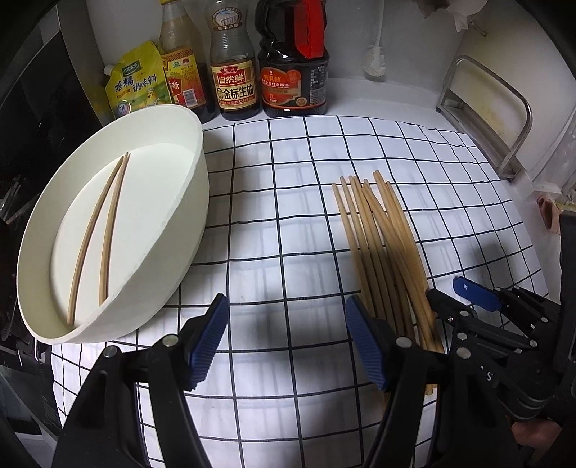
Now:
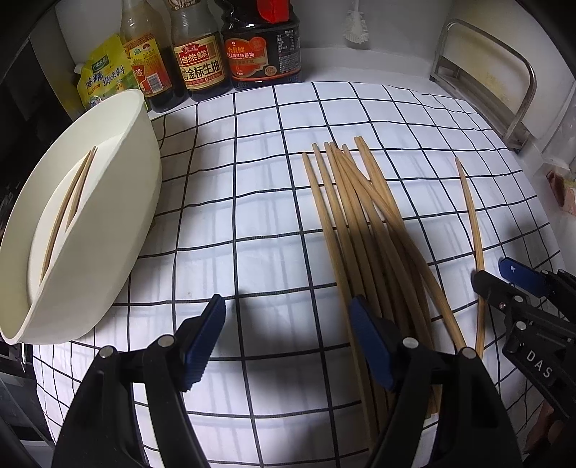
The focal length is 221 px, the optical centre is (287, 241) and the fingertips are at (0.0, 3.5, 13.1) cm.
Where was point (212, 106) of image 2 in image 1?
[249, 130]
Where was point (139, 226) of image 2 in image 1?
[197, 238]
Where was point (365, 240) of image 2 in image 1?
[381, 259]
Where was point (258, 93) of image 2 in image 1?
[290, 122]
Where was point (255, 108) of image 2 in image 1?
[288, 137]
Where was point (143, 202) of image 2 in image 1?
[201, 217]
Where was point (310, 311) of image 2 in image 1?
[341, 312]
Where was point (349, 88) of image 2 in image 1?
[368, 124]
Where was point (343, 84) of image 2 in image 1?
[364, 120]
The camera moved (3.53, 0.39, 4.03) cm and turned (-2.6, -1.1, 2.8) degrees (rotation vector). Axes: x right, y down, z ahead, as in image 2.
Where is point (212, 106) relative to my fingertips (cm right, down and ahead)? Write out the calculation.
In image 1: (249, 130)
Lens distortion: too large to triangulate
Depth ≈ 21.3 cm
Right of the camera ≈ -8.7 cm
Down from the camera ≈ -15.8 cm
From the fingertips = (right, down, depth) − fingertips = (-8.7, -15.8, 21.3) − (0.0, 3.5, 13.1) = (-8.7, -19.3, 8.2) cm
Would the fingertips close on that exact spot? no
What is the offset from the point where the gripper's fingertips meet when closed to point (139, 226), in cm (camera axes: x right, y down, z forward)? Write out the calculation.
In image 1: (197, 238)
Lens distortion: too large to triangulate
Depth ≈ 13.4 cm
Right of the camera ≈ -10.7 cm
Down from the camera ≈ -1.1 cm
From the fingertips = (right, down, depth) − fingertips = (-10.7, -1.1, 13.4) − (0.0, 3.5, 13.1) = (-10.7, -4.6, 0.3) cm
Would the fingertips close on that exact spot? no
